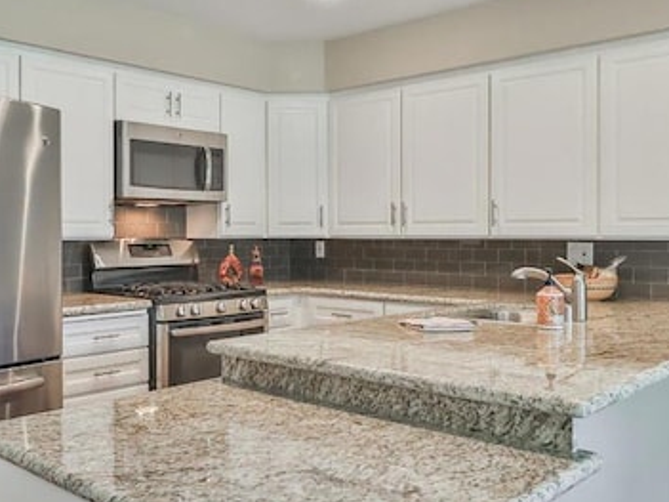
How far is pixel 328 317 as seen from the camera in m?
4.18

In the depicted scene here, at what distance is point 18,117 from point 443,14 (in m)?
2.38

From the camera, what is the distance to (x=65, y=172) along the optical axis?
3.41m

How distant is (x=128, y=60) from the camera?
3647 millimetres

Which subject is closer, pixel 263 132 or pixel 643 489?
pixel 643 489

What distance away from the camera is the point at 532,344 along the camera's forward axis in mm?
2146

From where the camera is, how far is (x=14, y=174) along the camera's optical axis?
260 centimetres

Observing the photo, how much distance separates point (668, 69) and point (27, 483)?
3.21m

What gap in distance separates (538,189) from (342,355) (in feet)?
7.60

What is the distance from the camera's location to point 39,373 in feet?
8.86

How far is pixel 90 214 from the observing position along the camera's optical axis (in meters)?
3.53

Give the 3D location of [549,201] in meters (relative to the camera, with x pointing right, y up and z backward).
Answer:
(1.04, 0.24, -3.77)

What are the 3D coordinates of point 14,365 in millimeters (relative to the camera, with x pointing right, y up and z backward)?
(-1213, -435, -2613)

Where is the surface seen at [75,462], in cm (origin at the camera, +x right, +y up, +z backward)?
(-43, -35, -115)

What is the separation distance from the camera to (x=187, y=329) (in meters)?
3.52

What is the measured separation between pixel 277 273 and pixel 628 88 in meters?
2.36

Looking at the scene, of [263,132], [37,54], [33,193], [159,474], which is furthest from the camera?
[263,132]

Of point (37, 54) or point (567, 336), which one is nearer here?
point (567, 336)

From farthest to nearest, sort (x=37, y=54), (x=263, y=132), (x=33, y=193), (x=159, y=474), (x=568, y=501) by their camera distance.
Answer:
1. (x=263, y=132)
2. (x=37, y=54)
3. (x=33, y=193)
4. (x=568, y=501)
5. (x=159, y=474)

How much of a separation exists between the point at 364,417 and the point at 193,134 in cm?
274

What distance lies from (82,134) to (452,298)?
203 centimetres

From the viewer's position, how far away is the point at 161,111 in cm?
388

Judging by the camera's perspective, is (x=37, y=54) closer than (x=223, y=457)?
No
